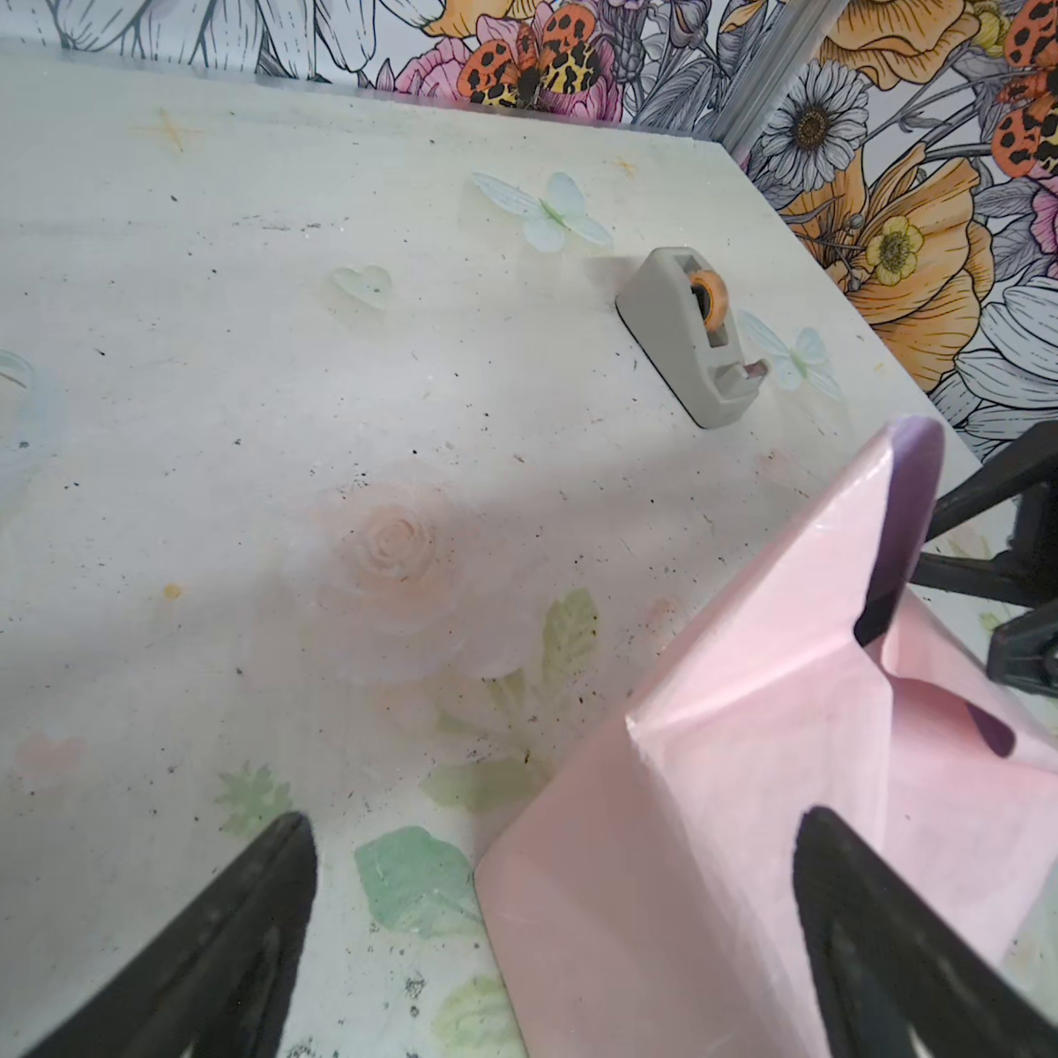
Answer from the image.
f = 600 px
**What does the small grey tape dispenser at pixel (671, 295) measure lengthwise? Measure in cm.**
12 centimeters.

